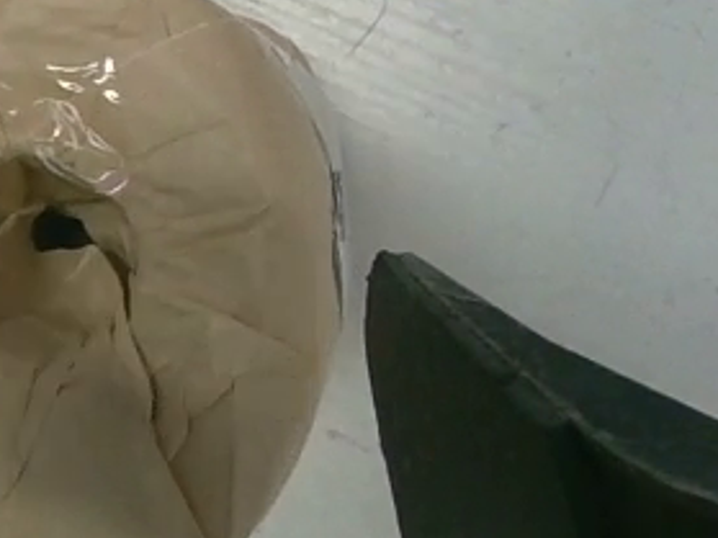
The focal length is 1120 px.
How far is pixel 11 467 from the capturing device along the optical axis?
0.177m

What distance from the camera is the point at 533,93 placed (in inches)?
11.12

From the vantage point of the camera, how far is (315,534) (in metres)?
0.297

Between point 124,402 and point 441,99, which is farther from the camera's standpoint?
point 441,99

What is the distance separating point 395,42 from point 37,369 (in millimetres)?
139

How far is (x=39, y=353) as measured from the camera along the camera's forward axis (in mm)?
181

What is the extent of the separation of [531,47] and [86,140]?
0.462ft

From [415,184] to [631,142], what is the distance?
5.2 cm

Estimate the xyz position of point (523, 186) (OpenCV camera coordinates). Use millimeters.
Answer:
(39, -21, 285)

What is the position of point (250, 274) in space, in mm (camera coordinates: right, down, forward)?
(-17, 1, 174)

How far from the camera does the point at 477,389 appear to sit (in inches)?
4.22

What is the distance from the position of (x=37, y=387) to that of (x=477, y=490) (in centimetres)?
9.2

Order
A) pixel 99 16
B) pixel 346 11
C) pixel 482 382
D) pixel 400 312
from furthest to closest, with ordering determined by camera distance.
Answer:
pixel 346 11 → pixel 99 16 → pixel 400 312 → pixel 482 382

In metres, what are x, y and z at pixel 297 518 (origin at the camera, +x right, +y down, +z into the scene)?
(-0.017, 0.063, 0.296)

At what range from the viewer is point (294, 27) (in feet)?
0.919

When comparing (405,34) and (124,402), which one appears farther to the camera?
(405,34)

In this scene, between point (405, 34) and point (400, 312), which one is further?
point (405, 34)

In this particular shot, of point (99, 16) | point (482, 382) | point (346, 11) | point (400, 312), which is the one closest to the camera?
point (482, 382)

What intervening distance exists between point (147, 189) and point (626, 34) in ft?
0.493

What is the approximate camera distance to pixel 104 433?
0.579 ft

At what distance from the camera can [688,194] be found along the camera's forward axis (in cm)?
28.6

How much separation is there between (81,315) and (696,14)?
0.171 meters

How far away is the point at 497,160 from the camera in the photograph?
285 mm
